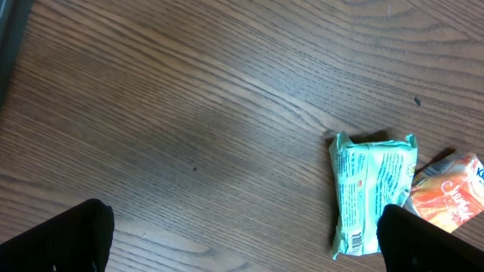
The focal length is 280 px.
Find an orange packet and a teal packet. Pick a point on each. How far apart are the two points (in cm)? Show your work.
Orange packet: at (455, 190), depth ≈ 24.9 cm
Teal packet: at (373, 165), depth ≈ 23.9 cm
Gap in the image plane ≈ 8.3 cm
Depth gap = 24.9 - 23.9 = 1.0 cm
Distance = √(gap in the image plane² + depth gap²) = √(8.3² + 1.0²) = 8.4 cm
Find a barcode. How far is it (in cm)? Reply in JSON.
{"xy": [357, 237], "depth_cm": 25.1}
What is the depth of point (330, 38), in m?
0.252
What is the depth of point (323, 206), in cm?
27.1
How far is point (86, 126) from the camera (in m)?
0.243
